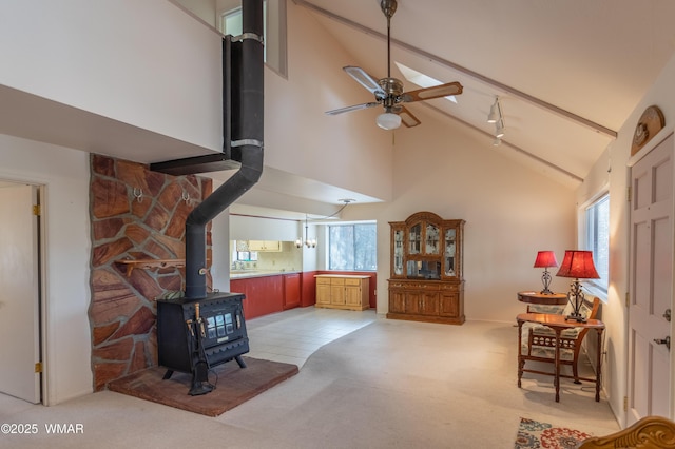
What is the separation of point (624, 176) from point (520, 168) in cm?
418

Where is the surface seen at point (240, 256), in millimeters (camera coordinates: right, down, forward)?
(-2304, 768, 9320)

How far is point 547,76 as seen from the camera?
9.56ft

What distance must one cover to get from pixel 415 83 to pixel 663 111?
3.96m

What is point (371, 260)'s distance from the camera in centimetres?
941

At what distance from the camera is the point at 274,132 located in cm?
434

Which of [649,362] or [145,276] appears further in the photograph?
[145,276]

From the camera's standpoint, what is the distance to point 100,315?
150 inches

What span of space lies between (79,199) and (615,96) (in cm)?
451

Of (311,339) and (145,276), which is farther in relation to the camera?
(311,339)

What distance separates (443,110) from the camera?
20.9ft

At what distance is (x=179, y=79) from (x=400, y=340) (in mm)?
4487

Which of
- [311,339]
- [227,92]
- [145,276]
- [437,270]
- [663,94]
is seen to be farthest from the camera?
[437,270]

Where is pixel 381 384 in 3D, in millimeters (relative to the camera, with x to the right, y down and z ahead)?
(446, 1629, 3979)

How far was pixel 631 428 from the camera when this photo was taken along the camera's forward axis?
131cm

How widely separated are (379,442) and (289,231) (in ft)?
21.5

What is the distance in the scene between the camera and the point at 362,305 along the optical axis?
8.80 metres

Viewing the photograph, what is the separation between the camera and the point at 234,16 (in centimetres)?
521

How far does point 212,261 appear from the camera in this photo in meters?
5.16

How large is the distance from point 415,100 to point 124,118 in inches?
91.6

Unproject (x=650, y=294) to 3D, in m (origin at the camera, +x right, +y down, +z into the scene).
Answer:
(1.88, 0.42, 2.34)

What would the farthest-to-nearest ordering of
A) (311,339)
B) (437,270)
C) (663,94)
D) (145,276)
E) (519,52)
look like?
(437,270) > (311,339) > (145,276) > (519,52) > (663,94)
